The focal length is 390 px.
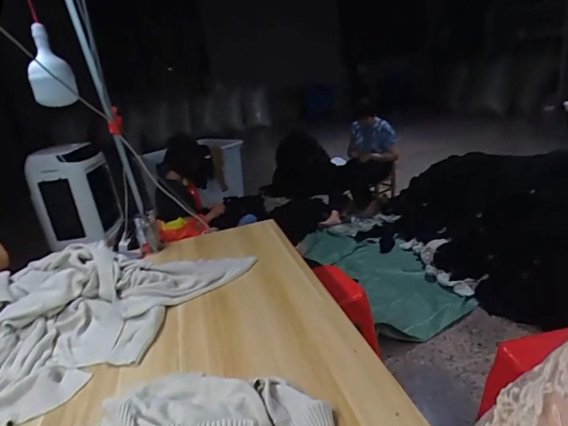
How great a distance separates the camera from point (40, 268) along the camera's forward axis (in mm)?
1328

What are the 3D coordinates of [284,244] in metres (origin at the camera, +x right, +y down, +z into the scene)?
(0.002, 0.114, 1.426)

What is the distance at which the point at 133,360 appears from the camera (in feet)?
3.007

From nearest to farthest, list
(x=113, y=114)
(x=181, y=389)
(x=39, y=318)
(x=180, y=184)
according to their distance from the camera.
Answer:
(x=181, y=389) → (x=39, y=318) → (x=113, y=114) → (x=180, y=184)

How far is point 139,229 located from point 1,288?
1.498 ft

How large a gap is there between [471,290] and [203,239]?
1.508m

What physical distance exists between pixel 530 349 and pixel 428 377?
619mm

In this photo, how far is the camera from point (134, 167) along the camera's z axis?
1.499 meters

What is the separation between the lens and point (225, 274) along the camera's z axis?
4.175 feet

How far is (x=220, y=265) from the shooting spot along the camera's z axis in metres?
1.301

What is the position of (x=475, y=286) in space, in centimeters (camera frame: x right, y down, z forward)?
(105.6, 40.8, 216.5)

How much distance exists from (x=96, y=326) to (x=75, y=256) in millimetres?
249

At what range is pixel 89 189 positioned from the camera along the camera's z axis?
2.431 metres

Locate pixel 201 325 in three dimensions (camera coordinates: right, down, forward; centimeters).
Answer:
(-20.9, 28.7, 100.5)

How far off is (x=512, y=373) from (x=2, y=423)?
1.242 metres

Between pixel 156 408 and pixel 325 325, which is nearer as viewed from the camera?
pixel 156 408

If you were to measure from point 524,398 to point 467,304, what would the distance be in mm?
1972

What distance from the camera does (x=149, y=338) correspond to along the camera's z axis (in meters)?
0.969

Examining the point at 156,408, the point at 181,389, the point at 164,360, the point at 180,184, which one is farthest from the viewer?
the point at 180,184

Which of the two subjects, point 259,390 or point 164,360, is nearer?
point 259,390

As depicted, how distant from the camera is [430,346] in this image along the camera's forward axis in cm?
180.6

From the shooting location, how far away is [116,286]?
1.147 m

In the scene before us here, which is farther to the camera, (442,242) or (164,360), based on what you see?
(442,242)
